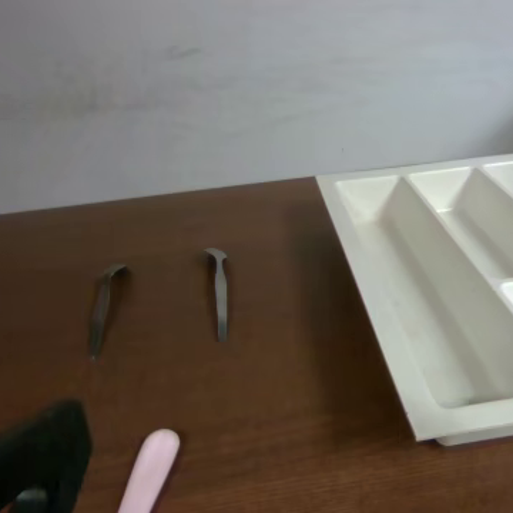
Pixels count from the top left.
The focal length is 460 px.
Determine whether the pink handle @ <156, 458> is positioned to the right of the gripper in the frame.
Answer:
No.
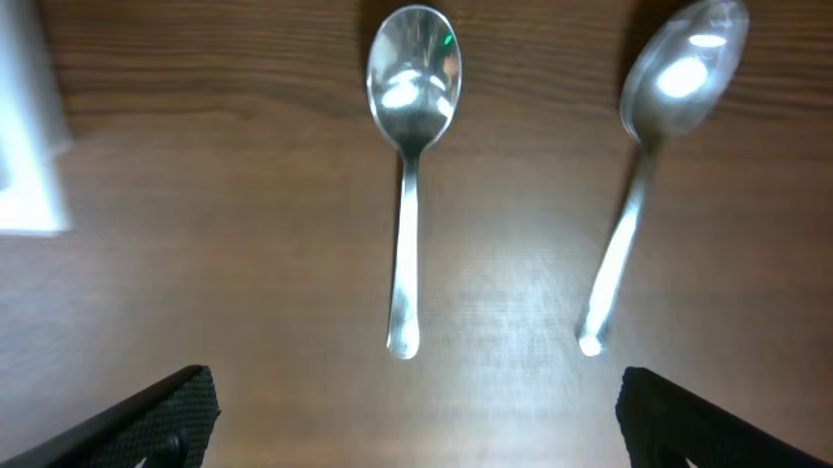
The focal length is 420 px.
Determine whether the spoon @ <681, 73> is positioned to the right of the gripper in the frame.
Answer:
Yes.
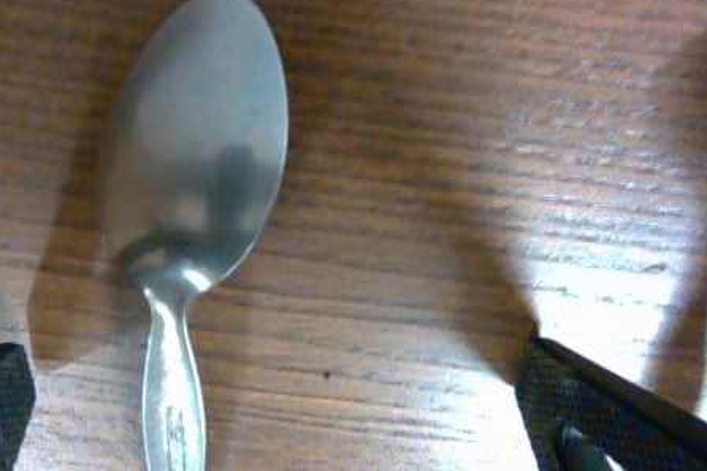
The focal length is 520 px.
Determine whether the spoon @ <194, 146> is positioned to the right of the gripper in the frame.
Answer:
No.
